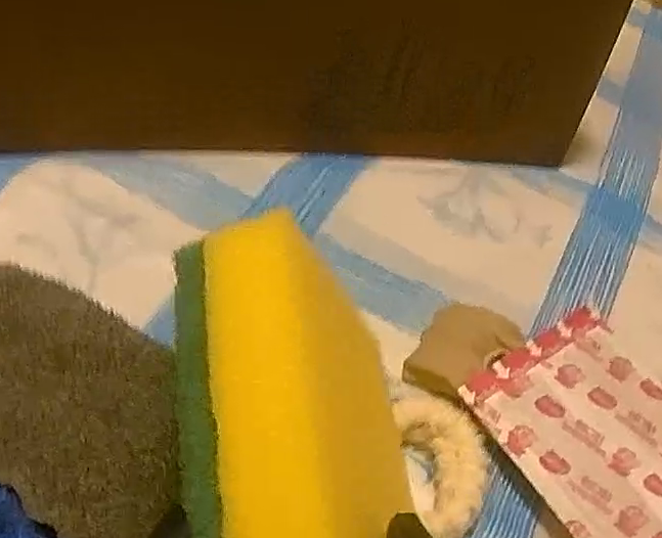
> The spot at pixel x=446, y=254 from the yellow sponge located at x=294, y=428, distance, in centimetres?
16.9cm
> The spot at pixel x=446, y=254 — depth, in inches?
12.0in
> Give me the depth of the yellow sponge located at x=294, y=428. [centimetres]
14.8cm
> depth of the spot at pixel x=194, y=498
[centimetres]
14.3cm
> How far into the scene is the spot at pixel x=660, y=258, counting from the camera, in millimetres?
326mm
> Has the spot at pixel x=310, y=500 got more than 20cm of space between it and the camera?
no
